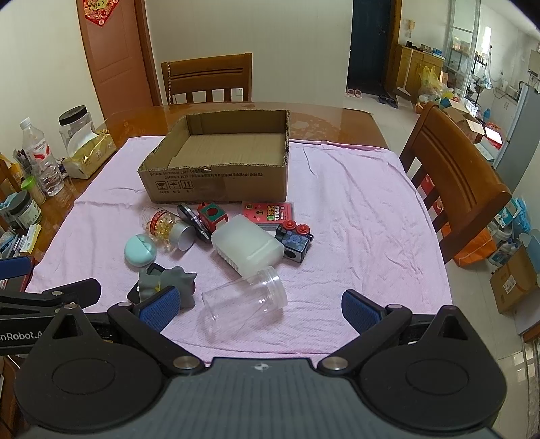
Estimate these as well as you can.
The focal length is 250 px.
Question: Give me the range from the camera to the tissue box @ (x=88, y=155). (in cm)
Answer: The depth is 50.1 centimetres.

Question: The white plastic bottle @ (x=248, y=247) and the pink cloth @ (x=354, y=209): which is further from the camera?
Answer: The farther one is the pink cloth.

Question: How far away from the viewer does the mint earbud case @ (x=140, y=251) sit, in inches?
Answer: Approximately 13.7 inches.

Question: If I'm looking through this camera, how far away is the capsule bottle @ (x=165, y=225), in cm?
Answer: 35.4 centimetres from the camera.

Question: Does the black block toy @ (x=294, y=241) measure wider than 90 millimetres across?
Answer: no

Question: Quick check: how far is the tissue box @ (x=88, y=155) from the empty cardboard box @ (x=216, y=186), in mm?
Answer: I'd say 391 millimetres.

